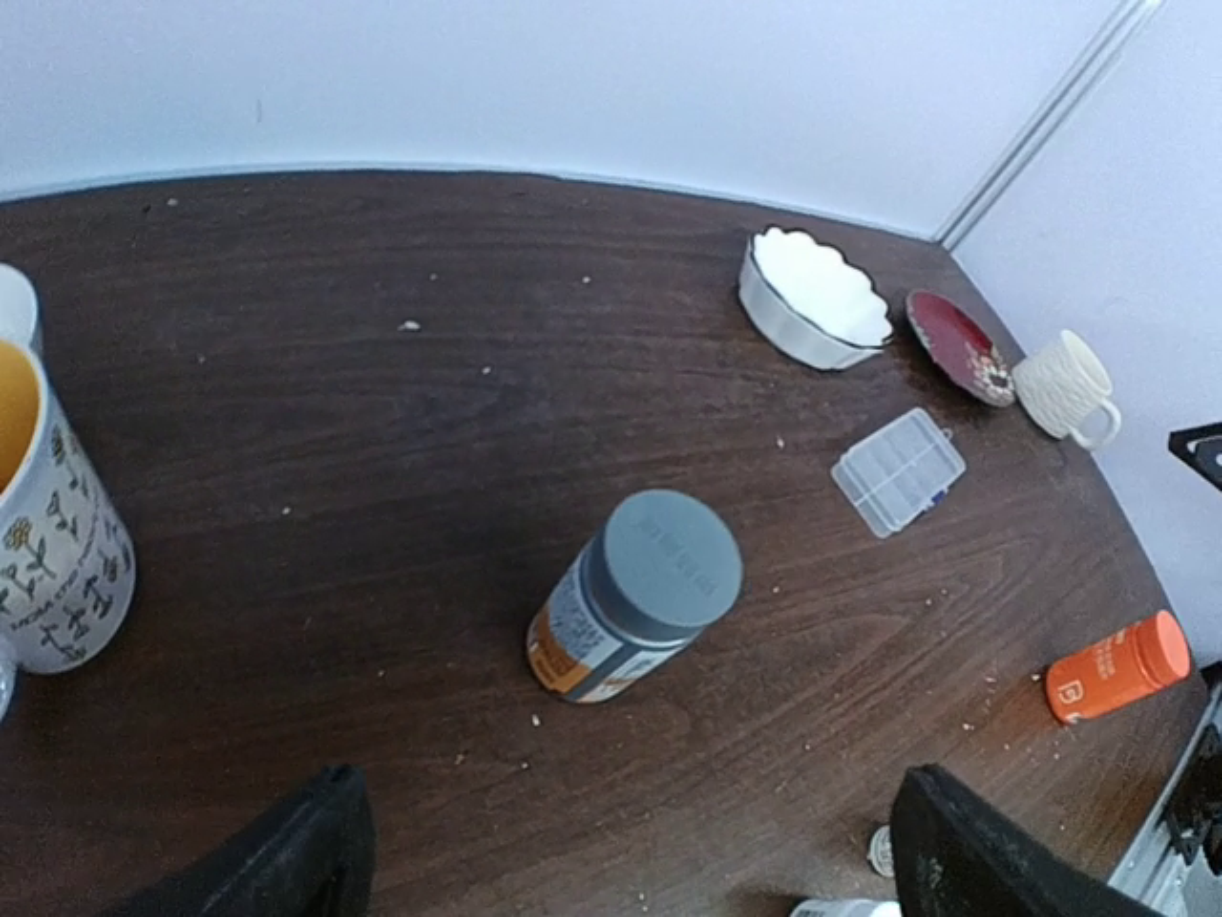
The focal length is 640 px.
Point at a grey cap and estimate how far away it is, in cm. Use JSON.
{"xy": [663, 572], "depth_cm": 20.9}
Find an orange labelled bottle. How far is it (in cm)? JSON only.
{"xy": [1142, 658], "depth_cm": 33.2}
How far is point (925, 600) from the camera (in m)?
0.404
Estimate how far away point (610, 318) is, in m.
0.433
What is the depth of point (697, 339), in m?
0.457
